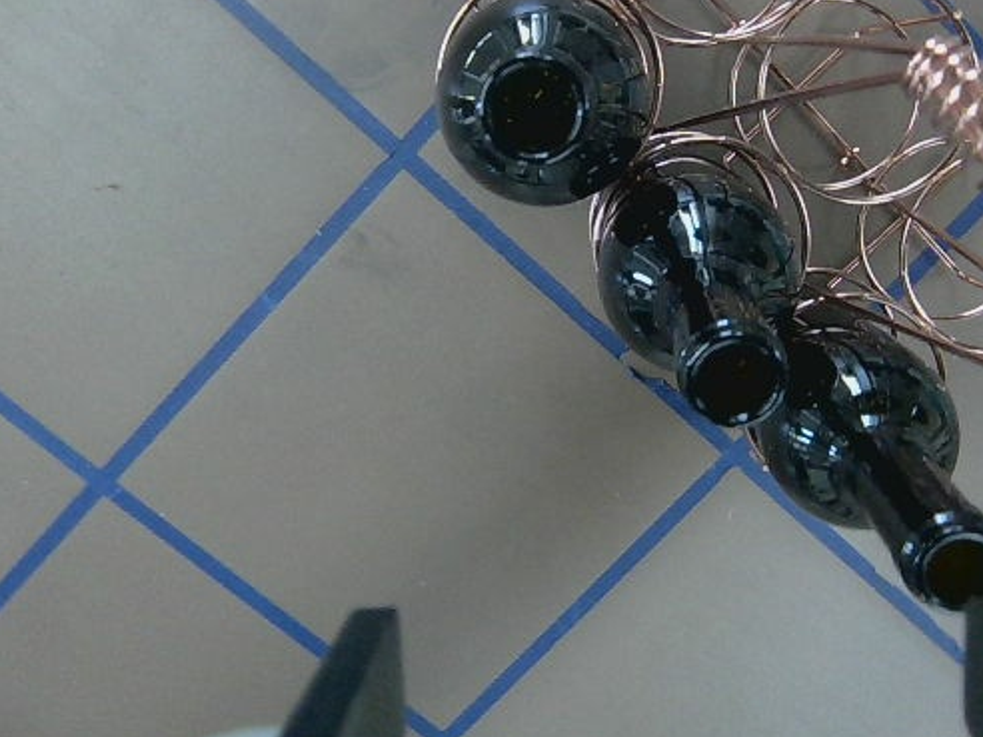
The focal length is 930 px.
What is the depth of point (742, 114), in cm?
46.7
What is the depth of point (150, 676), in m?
0.513
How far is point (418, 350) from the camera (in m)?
0.486
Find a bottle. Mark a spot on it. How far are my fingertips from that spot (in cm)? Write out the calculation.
Where the fingertips would meet: pixel (675, 618), depth ≈ 16.0 cm
Bottle: pixel (858, 444), depth ≈ 31.0 cm
Ahead = object depth - fingertip depth = 31.0 - 16.0 = 15.0 cm
Right of the fingertips ≈ 7.2 cm
Down from the fingertips ≈ -0.4 cm
Distance = √(ahead² + right² + down²) = √(15.0² + 7.2² + (-0.4)²) = 16.6 cm
